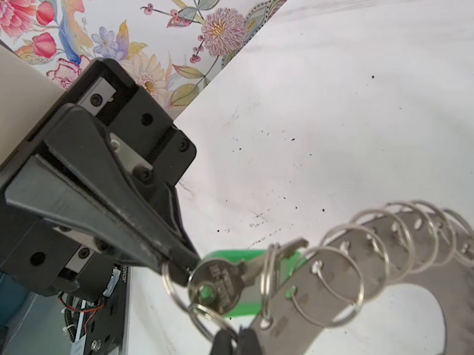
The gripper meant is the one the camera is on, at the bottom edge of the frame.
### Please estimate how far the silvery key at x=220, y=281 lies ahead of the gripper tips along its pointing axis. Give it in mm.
20mm in the pointing direction.

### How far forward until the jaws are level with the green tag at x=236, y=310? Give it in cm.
Still 1.7cm.

